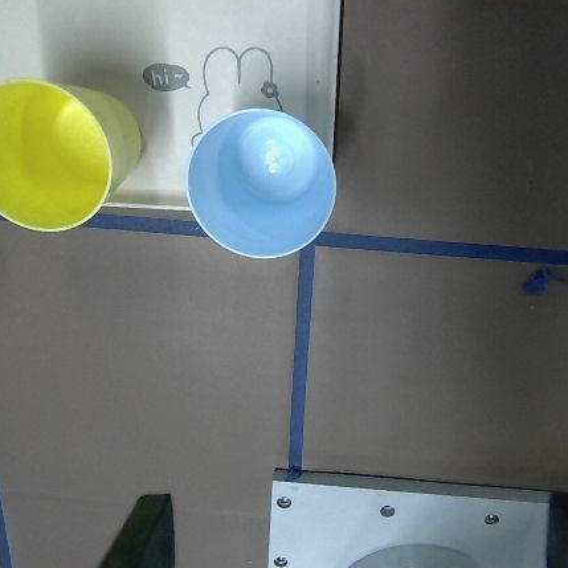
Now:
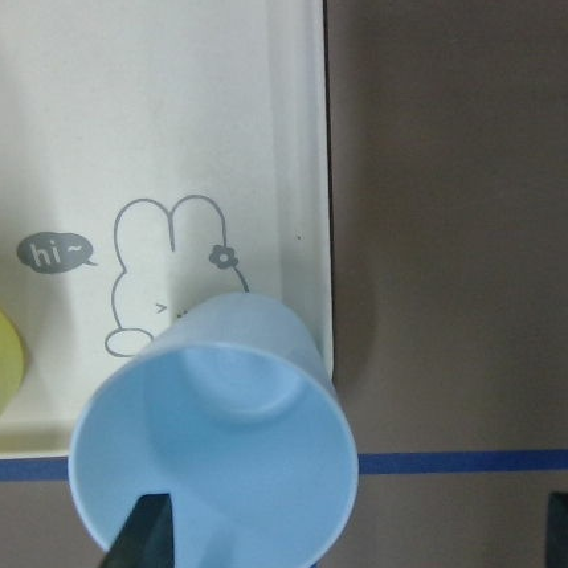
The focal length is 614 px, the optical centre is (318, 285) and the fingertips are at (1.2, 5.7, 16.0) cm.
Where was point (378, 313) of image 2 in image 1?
[364, 137]
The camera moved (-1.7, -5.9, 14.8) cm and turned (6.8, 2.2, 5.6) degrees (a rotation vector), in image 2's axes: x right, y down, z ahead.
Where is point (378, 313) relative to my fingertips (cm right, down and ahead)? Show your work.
In image 1: (364, 137)
Lens distortion: small
Without the rotation = (364, 137) rotated by (-6.8, -2.2, -5.6) degrees = (329, 210)
Parallax in y = 210 - 313 = -103 px
Pixels from centre = 210 - 285 = -75 px
Depth = (focal length · move down - pixels from centre · move ahead) / parallax = (614 · (-5.9) - (-75) · 14.8) / (-103) = (-3622.6 - (-1110)) / (-103) = -2512.6 / (-103) = 24.4 cm
Right of the camera = (x - centre x) · depth / focal length = (378 - 318) · 24.4 / 614 = 2.4 cm
Down from the camera = (y - centre y) · depth / focal length = (313 - 285) · 24.4 / 614 = 1.1 cm
From the fingertips = (right, down, depth) - fingertips = (2.4, 1.1, 24.4) - (1.2, 5.7, 16.0) = (1.2, -4.6, 8.4) cm
Between the fingers? no
